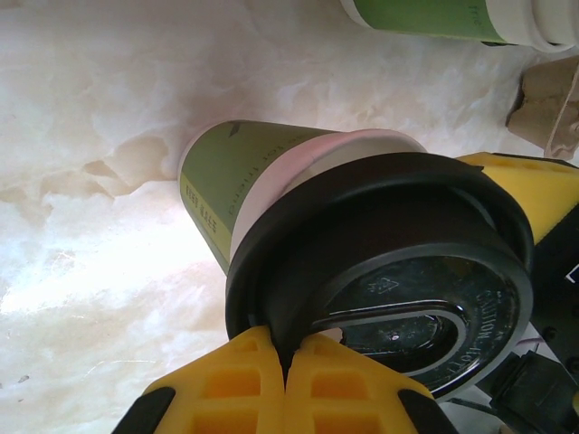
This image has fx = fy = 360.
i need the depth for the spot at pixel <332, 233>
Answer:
Depth: 81 mm.
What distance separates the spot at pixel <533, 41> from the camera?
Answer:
Estimated at 139 mm.
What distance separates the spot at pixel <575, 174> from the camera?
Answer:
It's 136 mm away.
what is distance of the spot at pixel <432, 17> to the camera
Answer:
161 mm or so.
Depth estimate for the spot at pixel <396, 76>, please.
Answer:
It's roughly 250 mm from the lens.
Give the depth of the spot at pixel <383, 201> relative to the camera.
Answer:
It's 83 mm away.
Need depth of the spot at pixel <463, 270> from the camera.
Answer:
About 87 mm from the camera.
